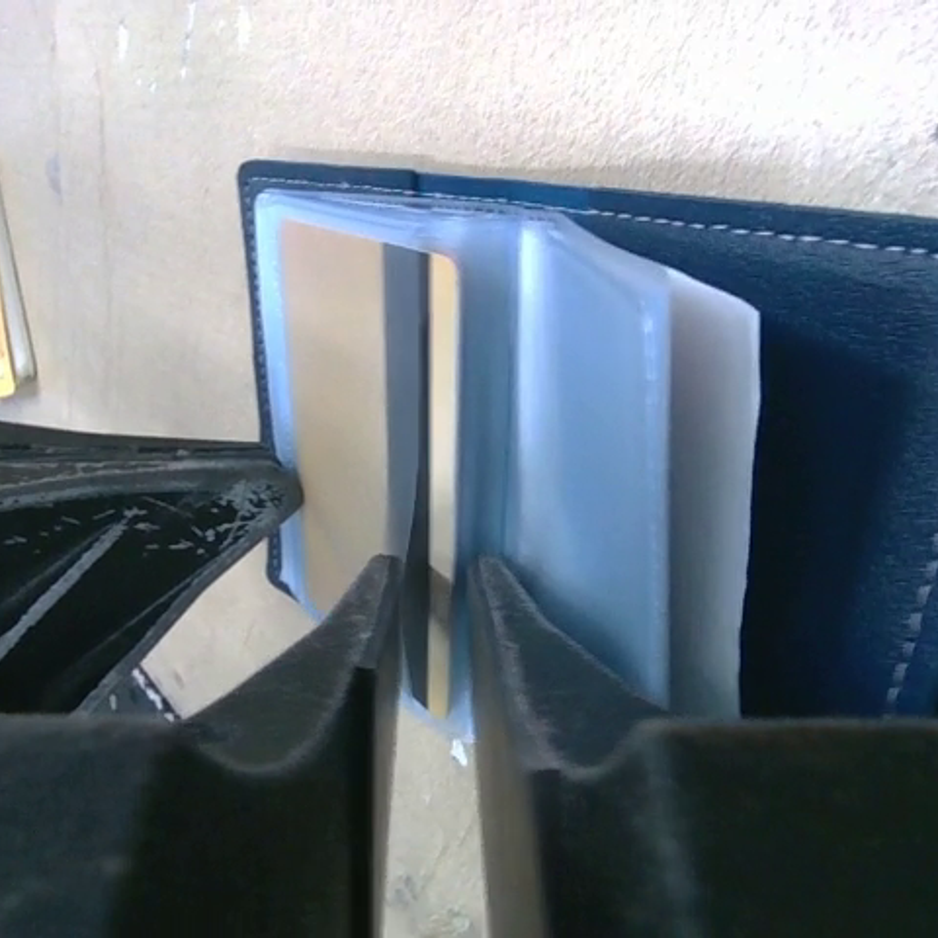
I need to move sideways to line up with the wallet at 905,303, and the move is 5.0 centimetres right.
